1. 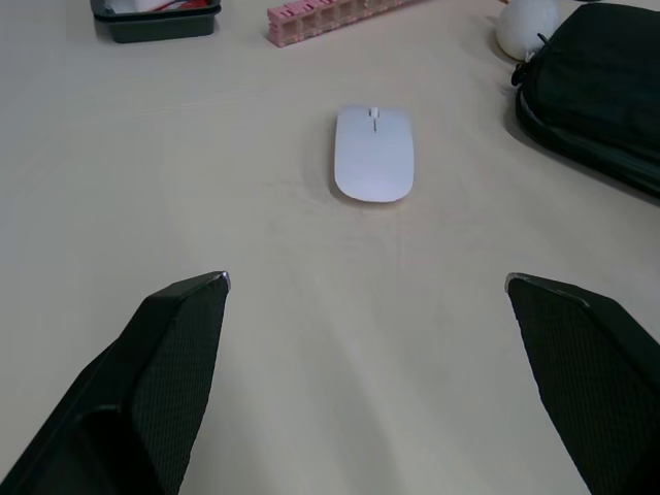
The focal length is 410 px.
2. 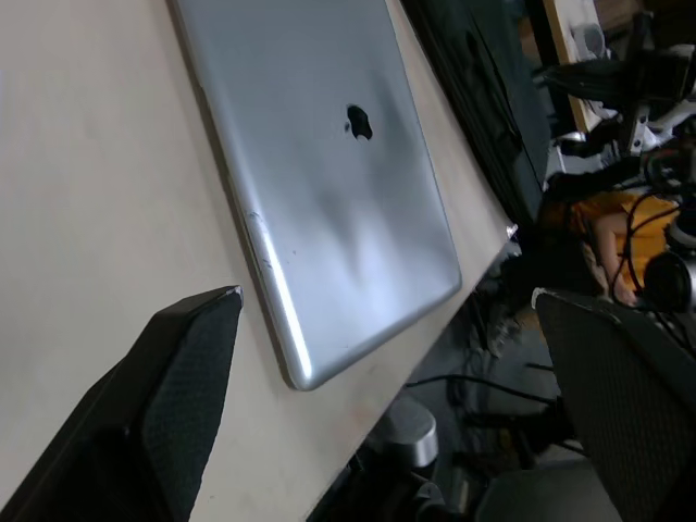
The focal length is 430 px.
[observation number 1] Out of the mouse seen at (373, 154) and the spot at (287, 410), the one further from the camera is the mouse seen at (373, 154).
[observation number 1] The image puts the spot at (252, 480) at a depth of 5.9 inches.
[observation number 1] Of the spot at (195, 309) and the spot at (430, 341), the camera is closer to the spot at (195, 309).
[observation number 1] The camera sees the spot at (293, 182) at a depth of 10.8 inches.
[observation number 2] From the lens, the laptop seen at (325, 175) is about 11.2 inches away.
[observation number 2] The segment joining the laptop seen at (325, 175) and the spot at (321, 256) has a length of 2.2 inches.
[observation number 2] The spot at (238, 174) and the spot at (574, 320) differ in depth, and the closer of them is the spot at (574, 320).
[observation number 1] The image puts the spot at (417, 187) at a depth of 11.0 inches.
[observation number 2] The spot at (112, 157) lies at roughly 7.4 inches from the camera.
